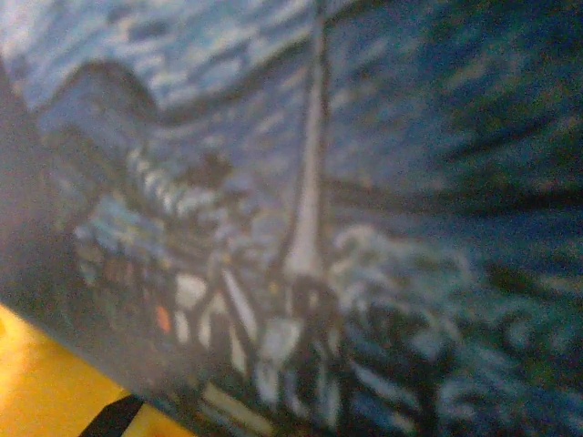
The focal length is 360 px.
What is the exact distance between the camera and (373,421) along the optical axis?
0.05m

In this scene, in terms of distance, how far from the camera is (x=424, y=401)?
0.148 feet

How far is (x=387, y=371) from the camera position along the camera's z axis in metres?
0.05

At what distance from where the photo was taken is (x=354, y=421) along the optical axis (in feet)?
0.15
